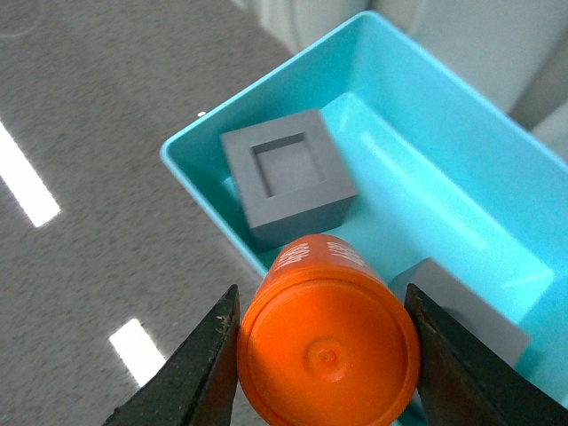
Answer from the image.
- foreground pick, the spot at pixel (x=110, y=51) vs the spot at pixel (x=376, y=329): The spot at pixel (x=376, y=329).
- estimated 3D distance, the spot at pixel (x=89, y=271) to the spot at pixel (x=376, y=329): 33.4 cm.
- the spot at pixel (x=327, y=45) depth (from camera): 32.6 cm.
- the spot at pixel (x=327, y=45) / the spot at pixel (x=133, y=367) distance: 34.0 cm.
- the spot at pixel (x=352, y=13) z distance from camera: 33.5 cm.
